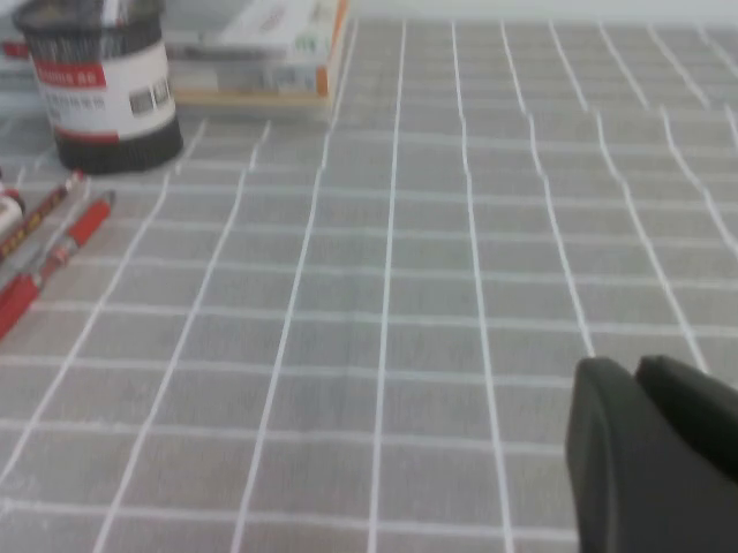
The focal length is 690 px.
Can you estimate how far the spot at pixel [512, 527] is from the spot at pixel [123, 404] (centimetres)? -> 16.8
From this vantage point, how far off is the spot at pixel [388, 346] (centimetres)? -> 32.9
Need depth of the spot at pixel [123, 404] from the camera. (in centimetres) -> 30.1
I'd like the distance from the camera to the spot at pixel [258, 62]. (in centimetres) -> 50.6
The spot at pixel [607, 78] is how far from the camera (centimetres)? -> 59.2
what is distance of the spot at pixel [373, 414] to the camera
(in centimetres) -> 29.5
